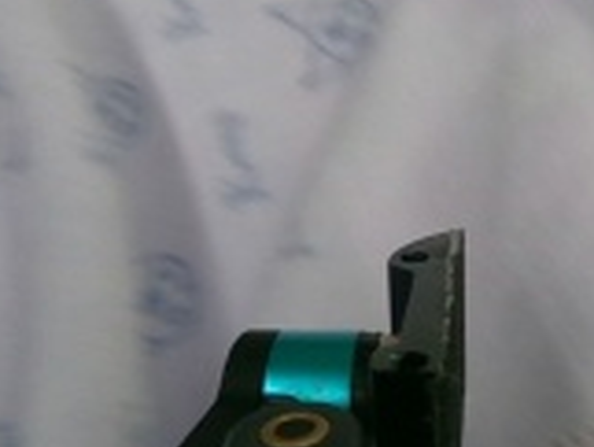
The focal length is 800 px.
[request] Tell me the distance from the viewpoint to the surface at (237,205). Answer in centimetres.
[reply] 18.4
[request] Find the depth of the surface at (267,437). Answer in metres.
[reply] 0.071
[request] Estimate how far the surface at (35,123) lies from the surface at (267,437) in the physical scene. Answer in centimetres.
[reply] 15.5
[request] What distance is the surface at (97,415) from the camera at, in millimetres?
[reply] 167
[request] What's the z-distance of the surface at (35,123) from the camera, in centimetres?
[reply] 20.9
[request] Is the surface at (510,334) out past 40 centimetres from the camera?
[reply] No.
